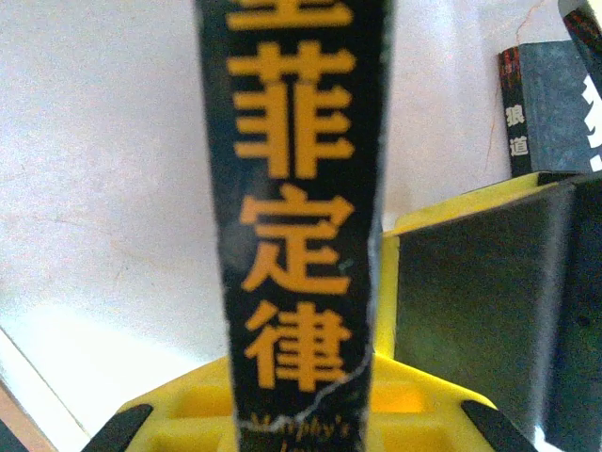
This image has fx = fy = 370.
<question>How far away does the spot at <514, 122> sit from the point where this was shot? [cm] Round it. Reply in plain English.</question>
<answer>Seen from the camera, the spot at <514, 122> lies at a depth of 21 cm.</answer>
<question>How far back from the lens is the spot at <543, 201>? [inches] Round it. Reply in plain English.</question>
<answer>Seen from the camera, the spot at <543, 201> lies at a depth of 3 in.</answer>
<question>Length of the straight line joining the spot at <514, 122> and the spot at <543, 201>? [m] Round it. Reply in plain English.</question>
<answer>The actual distance between the spot at <514, 122> and the spot at <543, 201> is close to 0.17 m.</answer>
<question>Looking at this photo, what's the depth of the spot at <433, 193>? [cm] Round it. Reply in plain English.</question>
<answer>Relative to the camera, the spot at <433, 193> sits at a depth of 20 cm.</answer>
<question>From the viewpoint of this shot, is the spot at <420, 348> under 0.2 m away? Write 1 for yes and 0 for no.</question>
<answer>1</answer>
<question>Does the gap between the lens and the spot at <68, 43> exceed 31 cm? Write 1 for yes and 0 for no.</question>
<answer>0</answer>
